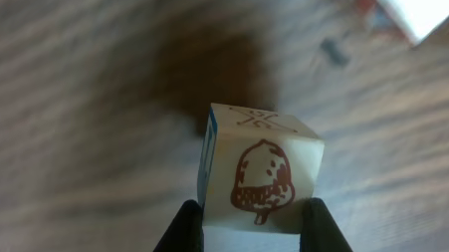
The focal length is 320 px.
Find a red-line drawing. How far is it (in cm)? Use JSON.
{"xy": [262, 193], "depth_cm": 8.8}
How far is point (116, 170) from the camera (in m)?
0.128
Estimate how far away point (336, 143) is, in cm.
13.1
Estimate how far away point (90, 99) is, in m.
0.119
